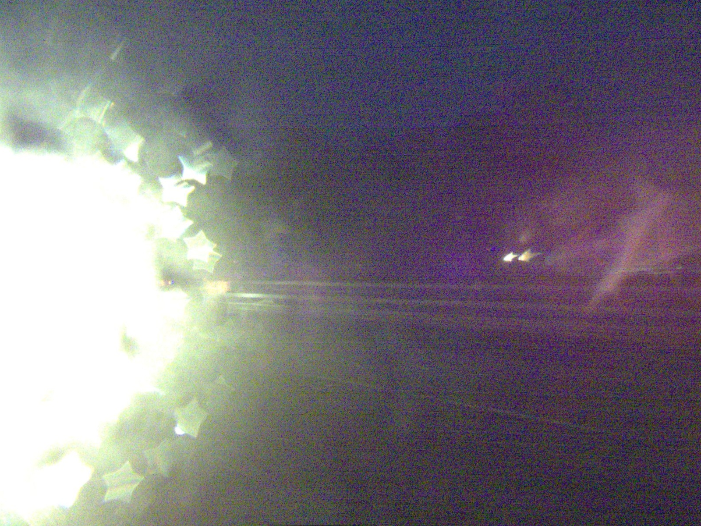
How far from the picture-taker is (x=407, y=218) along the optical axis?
133 ft

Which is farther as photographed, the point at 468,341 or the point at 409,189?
the point at 409,189

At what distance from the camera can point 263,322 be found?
1520cm

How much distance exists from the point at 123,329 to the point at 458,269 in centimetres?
3196

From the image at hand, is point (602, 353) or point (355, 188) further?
point (355, 188)

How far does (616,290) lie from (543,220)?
2789 cm

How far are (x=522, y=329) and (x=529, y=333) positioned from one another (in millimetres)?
153

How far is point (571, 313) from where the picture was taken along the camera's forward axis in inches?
369

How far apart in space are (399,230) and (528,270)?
1106 centimetres

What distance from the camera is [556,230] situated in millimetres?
33870

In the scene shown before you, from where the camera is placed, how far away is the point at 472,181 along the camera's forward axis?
44.6 meters

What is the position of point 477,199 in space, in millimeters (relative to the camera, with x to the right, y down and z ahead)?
(11894, -5829, 41995)

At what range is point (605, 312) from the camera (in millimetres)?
9058

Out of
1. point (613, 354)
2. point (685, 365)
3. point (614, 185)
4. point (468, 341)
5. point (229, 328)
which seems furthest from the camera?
point (614, 185)

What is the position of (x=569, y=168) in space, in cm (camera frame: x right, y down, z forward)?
(1832, -773, 3781)

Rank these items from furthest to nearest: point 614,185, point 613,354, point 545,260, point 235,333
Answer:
point 545,260
point 614,185
point 235,333
point 613,354

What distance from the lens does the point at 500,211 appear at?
1416 inches

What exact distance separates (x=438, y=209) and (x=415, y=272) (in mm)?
9454

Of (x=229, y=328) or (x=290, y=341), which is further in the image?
(x=290, y=341)

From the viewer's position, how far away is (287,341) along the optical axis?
3815 centimetres

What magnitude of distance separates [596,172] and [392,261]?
18.4 metres

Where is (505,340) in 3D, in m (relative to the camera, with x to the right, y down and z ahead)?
(3.62, 1.77, 10.49)

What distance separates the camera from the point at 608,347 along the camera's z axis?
30.4 ft
